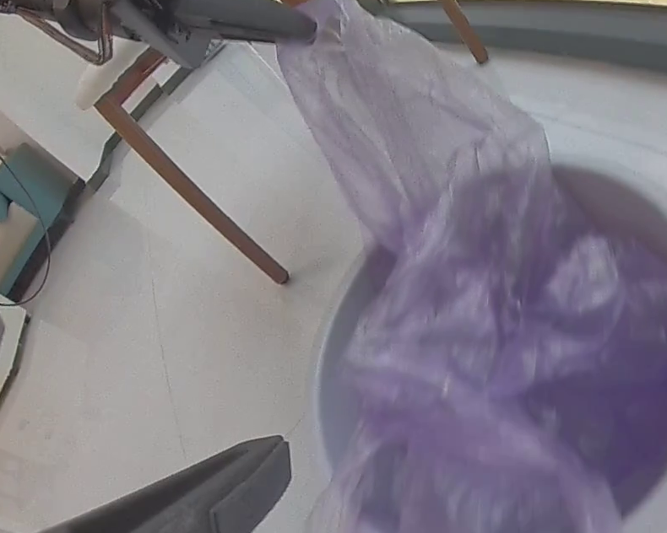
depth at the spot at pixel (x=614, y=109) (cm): 47.2
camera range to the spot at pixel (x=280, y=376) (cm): 65.6
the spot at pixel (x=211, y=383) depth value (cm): 77.8
